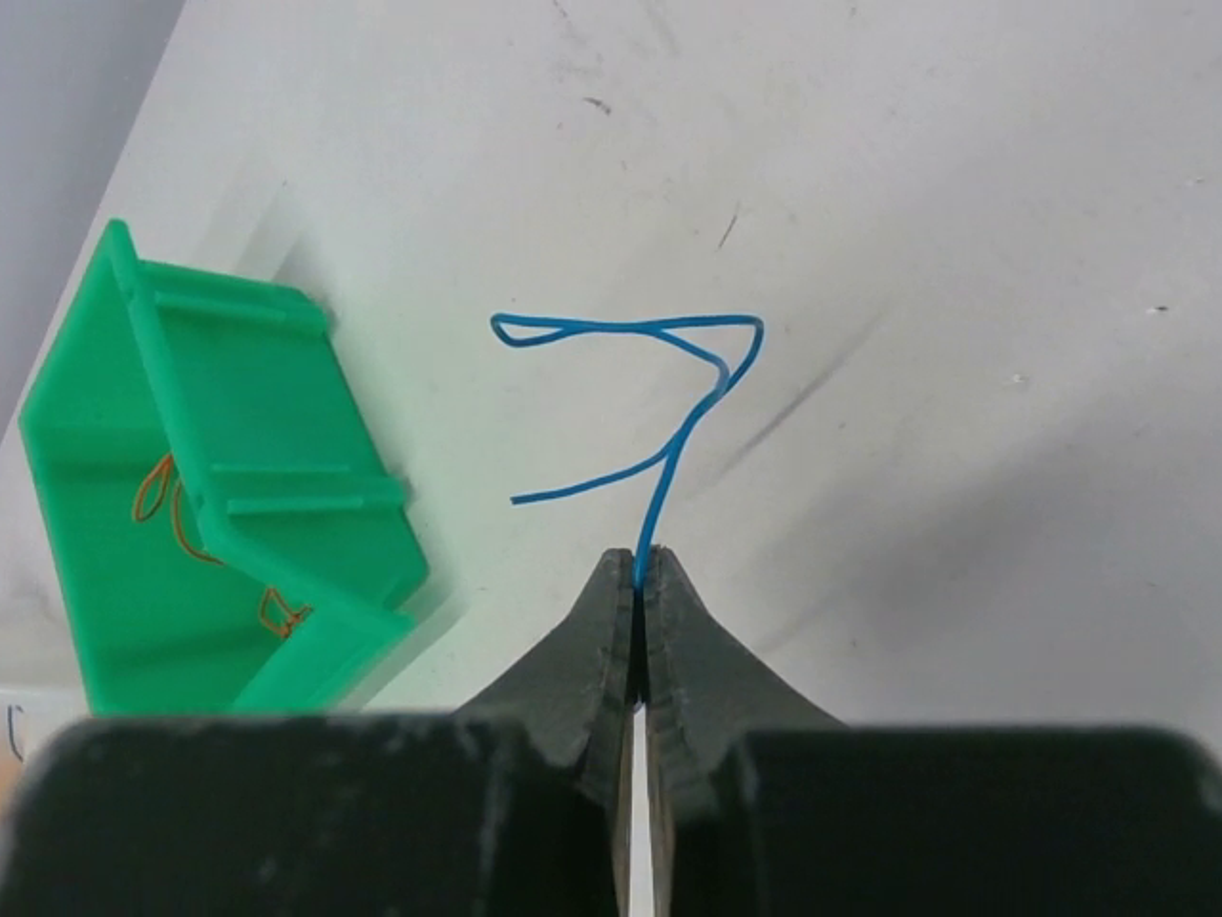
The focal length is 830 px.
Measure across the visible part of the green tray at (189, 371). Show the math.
Actual span ≈ 13.8 cm
Edges: (42, 508), (363, 428)
Span in the image = √((363 - 42)² + (508 - 428)²) = 331 px
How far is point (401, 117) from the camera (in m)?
0.329
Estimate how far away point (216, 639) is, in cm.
34.6
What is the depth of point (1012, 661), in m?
0.192
